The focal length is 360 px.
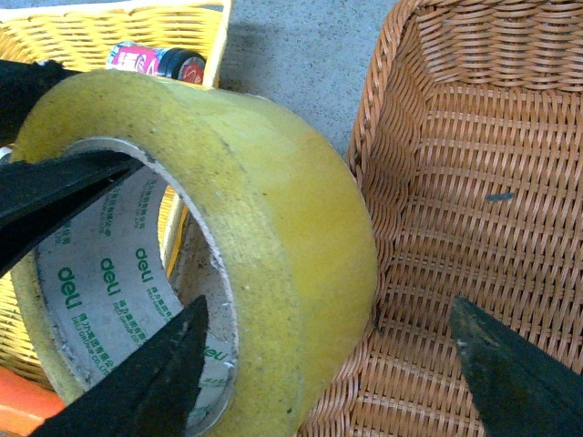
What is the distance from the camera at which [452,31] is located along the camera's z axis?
239mm

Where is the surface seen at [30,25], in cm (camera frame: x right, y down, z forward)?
(-25.7, -19.4, 35.4)

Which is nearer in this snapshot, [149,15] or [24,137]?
[24,137]

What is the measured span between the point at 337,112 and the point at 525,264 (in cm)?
17.5

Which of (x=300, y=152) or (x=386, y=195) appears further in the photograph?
(x=386, y=195)

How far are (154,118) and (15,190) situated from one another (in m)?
0.038

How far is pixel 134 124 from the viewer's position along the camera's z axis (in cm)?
8.2

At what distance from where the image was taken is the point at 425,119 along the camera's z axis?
26.3cm

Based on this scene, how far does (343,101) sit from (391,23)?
0.253 ft

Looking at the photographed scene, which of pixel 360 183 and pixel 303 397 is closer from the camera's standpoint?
pixel 303 397

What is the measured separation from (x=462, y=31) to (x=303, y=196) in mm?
223

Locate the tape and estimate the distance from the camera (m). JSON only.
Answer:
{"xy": [274, 199], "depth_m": 0.075}

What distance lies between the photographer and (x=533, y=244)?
225 mm

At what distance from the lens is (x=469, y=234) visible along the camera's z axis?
0.238 meters

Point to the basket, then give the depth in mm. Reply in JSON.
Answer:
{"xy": [474, 182], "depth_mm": 244}

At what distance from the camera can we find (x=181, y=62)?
28.8 centimetres

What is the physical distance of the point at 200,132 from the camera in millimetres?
75

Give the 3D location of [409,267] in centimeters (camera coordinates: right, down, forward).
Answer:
(7.8, 3.0, 24.1)

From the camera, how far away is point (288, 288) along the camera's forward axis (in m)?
0.071
